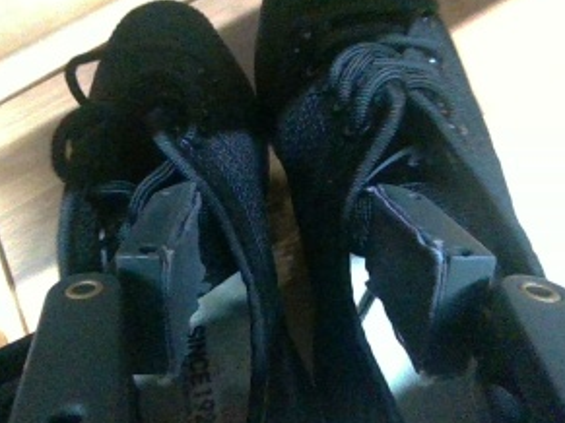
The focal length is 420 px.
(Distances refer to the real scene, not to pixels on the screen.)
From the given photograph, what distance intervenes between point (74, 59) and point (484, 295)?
0.29 metres

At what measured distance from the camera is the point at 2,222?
0.23 meters

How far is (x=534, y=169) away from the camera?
0.23 meters

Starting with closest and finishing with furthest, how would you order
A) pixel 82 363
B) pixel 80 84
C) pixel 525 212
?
pixel 82 363 → pixel 525 212 → pixel 80 84

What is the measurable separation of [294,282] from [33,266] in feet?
0.47

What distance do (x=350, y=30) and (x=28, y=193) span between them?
0.665 feet

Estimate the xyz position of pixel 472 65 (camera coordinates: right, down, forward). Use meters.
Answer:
(0.112, -0.087, 0.258)

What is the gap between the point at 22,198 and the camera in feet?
0.78

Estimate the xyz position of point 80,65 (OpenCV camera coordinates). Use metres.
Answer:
(-0.138, -0.100, 0.274)

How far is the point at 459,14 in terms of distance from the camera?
27.3 cm

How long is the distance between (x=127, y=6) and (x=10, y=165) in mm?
139

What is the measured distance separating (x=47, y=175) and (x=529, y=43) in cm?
30.0

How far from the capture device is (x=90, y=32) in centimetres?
28.5

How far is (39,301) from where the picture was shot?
215 millimetres

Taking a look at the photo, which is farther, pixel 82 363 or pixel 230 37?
pixel 230 37

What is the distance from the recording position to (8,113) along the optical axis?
26.3 cm

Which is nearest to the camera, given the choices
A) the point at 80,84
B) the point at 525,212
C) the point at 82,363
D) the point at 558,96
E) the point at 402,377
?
the point at 82,363

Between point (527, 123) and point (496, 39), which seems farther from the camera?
point (496, 39)

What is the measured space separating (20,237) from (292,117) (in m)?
0.17

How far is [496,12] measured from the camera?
0.892 feet

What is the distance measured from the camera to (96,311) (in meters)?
0.07

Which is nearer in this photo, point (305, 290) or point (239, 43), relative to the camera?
point (305, 290)

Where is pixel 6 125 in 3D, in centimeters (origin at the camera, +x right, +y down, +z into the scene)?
(-18.1, -5.7, 25.9)
